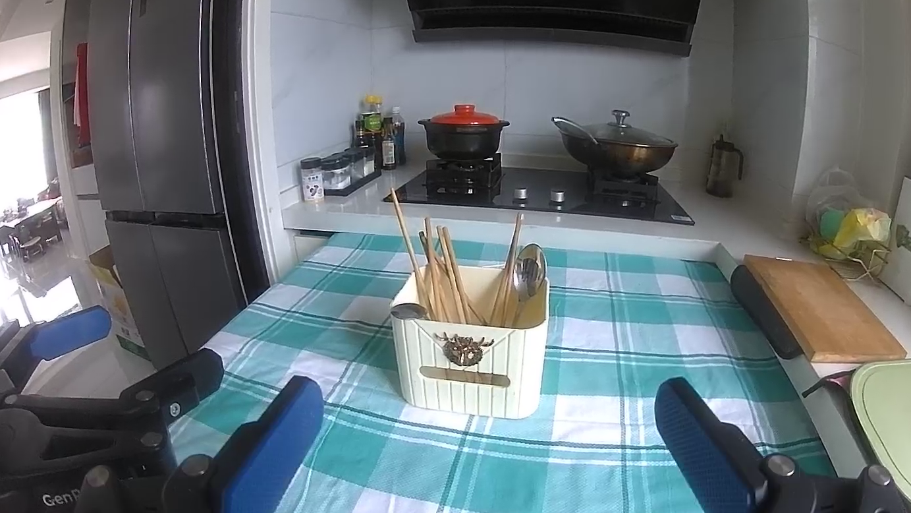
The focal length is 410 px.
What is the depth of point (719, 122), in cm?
117.2
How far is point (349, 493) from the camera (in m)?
0.330
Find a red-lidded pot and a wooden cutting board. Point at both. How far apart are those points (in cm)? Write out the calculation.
Red-lidded pot: pixel (462, 134), depth ~ 102.6 cm
Wooden cutting board: pixel (832, 324), depth ~ 43.0 cm
Offset in the image plane ~ 71.2 cm
Depth offset = 102.6 - 43.0 = 59.6 cm
Straight-line distance = sqrt(offset in the image plane**2 + depth offset**2) = sqrt(71.2**2 + 59.6**2) = 92.9 cm
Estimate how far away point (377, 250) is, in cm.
84.5
